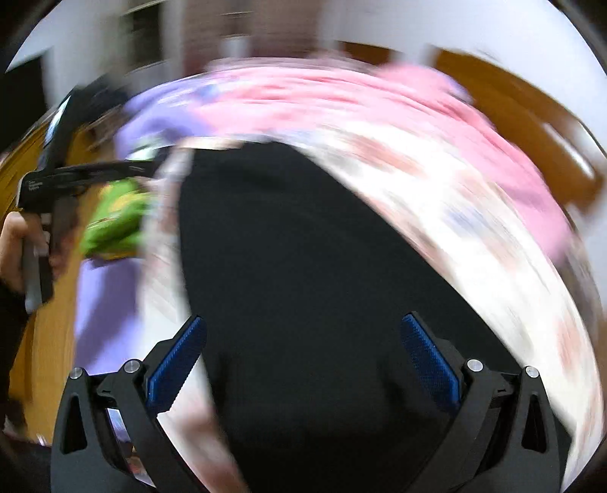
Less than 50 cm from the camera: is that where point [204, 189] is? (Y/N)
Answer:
Y.
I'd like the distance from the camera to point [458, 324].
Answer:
18.4 cm.
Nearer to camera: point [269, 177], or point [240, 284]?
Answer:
Point [240, 284].
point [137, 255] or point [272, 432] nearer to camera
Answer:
Point [272, 432].
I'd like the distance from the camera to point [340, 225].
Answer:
25.3 cm.
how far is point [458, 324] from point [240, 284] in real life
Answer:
21.0 cm.
